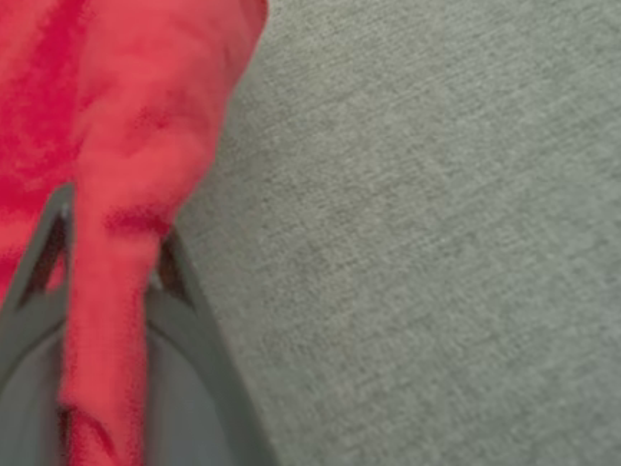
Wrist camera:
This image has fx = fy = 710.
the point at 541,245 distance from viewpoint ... 14.4 cm
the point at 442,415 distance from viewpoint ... 13.2 cm
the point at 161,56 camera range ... 9.4 cm
